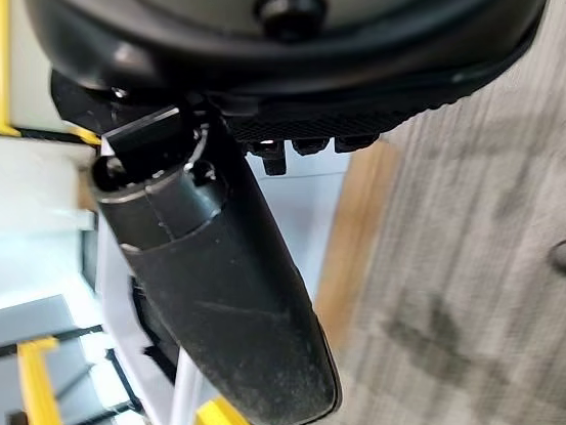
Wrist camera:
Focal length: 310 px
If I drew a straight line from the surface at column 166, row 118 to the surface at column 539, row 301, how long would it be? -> 65.1 centimeters
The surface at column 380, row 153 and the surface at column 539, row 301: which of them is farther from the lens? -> the surface at column 380, row 153
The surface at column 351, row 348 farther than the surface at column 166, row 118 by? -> 70.5 centimeters
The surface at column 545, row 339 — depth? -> 50.8 centimeters
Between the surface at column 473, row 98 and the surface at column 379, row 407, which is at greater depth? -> the surface at column 379, row 407
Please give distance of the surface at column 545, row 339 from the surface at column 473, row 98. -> 42.1 centimeters
